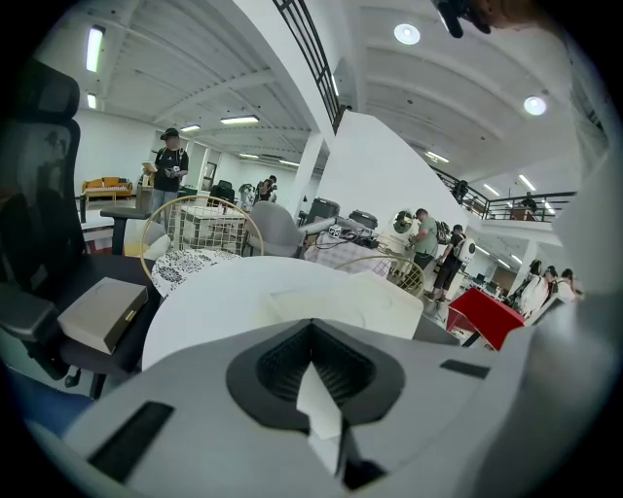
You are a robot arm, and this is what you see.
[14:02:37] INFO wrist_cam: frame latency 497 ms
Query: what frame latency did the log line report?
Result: the log line reported a frame latency of 497 ms.
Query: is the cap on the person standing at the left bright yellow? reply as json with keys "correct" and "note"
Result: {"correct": false, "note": "the cap is black, not bright yellow"}
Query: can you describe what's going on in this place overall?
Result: it's a big, bright indoor space with white walls, ceiling lights and a railed upper level. several people are standing around in the background, with office chairs, a white table and assorted items nearer the camera. the view is a wide fisheye, with a grey gripper at the bottom.
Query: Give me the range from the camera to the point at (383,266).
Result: Roughly 110.0 cm
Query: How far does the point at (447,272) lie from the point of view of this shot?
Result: Roughly 246.5 cm
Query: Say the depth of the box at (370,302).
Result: Roughly 20.4 cm
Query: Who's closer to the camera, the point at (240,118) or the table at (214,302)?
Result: The table at (214,302)
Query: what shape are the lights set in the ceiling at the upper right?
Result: round
